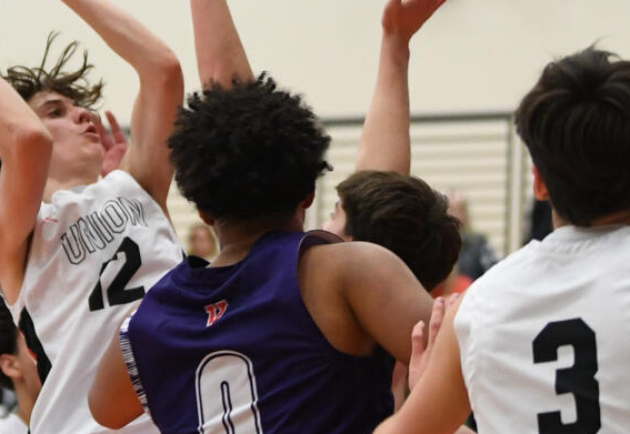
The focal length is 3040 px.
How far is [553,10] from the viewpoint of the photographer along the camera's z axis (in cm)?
2452

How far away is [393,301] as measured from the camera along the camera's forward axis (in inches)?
216

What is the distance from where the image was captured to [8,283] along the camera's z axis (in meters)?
7.57

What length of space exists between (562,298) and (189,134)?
44.4 inches

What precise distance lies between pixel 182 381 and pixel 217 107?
1.74ft

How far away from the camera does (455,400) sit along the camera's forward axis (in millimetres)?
5070

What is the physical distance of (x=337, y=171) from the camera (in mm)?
25103

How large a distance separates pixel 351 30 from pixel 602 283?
67.5 ft

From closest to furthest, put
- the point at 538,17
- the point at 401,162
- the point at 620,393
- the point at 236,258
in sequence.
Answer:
the point at 620,393 < the point at 236,258 < the point at 401,162 < the point at 538,17

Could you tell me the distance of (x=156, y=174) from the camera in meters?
7.67

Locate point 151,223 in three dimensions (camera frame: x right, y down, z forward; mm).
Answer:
(-406, 17, 7561)

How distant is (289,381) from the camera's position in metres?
5.54

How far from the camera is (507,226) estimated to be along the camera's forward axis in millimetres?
24287

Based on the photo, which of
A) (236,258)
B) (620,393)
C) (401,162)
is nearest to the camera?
(620,393)

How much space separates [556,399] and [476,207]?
66.7 feet

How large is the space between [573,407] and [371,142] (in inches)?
117

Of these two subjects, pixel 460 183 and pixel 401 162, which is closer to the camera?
pixel 401 162

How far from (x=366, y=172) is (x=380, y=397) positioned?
137 centimetres

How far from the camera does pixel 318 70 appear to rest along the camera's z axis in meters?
25.5

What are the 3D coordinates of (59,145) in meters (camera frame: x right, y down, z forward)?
(-0.66, -0.18, 7.81)

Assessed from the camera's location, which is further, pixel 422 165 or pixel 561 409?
pixel 422 165

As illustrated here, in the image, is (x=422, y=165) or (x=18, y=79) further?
(x=422, y=165)

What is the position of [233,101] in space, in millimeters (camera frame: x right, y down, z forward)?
(-155, -220, 5800)
